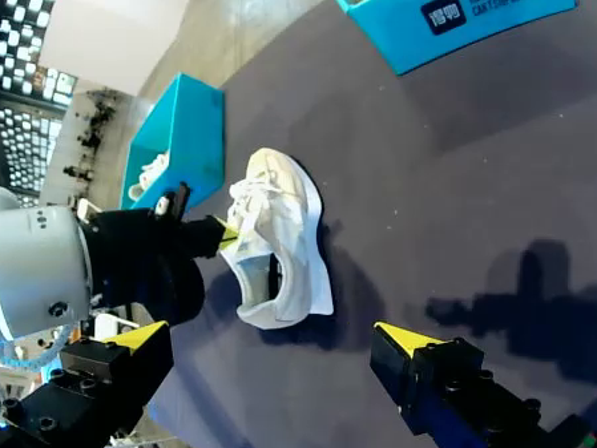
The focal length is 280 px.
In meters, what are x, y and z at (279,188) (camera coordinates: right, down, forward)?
(-0.026, -0.051, 0.391)

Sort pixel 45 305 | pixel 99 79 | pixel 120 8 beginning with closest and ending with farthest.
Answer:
1. pixel 45 305
2. pixel 120 8
3. pixel 99 79

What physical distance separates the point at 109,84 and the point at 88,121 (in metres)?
1.923

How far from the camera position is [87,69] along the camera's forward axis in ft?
13.254

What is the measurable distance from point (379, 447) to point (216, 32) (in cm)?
408.3

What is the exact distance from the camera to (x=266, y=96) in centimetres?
55.4

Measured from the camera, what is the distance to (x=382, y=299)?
1.070 ft

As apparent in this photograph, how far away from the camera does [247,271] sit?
0.375m

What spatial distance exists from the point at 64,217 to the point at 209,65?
3.335 metres

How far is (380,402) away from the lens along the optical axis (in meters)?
0.292

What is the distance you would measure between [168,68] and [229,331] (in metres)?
5.059

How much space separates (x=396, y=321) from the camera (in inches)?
12.09

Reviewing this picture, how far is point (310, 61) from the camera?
19.02 inches

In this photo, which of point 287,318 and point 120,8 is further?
point 120,8

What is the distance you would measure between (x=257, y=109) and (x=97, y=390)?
594 mm

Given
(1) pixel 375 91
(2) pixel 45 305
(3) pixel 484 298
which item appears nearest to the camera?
(2) pixel 45 305

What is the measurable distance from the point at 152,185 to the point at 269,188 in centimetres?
32.1

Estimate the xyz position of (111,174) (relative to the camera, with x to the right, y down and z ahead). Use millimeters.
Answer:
(-4116, -1111, 5117)

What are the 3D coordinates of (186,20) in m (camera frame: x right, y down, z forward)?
(-2.142, -4.147, 4.222)

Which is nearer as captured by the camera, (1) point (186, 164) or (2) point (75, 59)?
(1) point (186, 164)

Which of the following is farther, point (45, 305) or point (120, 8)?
point (120, 8)

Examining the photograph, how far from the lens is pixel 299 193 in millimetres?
397

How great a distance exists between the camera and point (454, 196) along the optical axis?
0.289 metres
